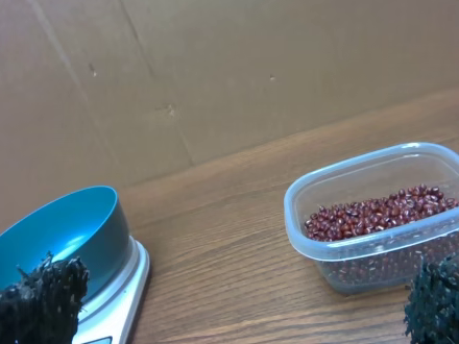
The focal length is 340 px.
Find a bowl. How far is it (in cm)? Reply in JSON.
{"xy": [373, 261], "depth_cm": 25.9}
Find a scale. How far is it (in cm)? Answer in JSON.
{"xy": [106, 316], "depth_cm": 33.8}
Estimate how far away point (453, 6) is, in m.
0.539
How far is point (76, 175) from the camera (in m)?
0.671
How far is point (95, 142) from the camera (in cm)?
64.2
